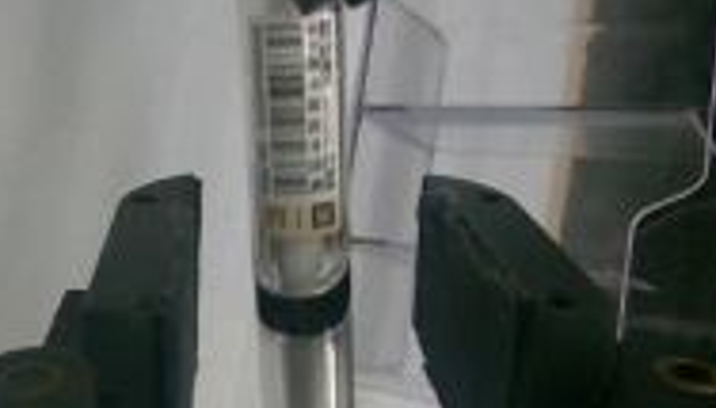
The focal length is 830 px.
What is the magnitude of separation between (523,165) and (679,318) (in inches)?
2.85

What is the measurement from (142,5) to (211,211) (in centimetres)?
5.4

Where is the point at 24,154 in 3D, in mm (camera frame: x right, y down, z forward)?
(-65, -10, 155)

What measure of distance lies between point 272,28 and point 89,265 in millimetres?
106

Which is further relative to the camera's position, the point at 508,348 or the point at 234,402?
the point at 234,402

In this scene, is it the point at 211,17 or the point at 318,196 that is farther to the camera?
the point at 211,17

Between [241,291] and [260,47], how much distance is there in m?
0.147

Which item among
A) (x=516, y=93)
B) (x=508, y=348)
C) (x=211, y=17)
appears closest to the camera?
(x=508, y=348)

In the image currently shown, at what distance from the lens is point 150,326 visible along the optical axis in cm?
6.9

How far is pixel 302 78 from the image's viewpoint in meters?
0.078

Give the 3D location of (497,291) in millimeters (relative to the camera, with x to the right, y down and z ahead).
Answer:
(13, 8, 80)

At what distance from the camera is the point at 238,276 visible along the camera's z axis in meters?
0.217

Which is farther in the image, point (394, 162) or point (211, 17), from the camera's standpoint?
point (394, 162)

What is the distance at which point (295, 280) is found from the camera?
0.081 m

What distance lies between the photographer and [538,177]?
23.1cm

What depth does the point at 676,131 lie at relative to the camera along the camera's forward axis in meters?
0.213

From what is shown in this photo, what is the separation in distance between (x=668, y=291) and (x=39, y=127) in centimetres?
19.2

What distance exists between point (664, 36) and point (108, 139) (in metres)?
0.141

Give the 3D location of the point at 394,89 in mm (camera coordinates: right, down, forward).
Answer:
(10, -36, 268)

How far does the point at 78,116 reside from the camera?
0.546 feet

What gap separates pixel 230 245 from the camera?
0.699 feet

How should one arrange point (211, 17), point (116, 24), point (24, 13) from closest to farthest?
1. point (24, 13)
2. point (116, 24)
3. point (211, 17)

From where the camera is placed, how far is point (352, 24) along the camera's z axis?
0.850ft
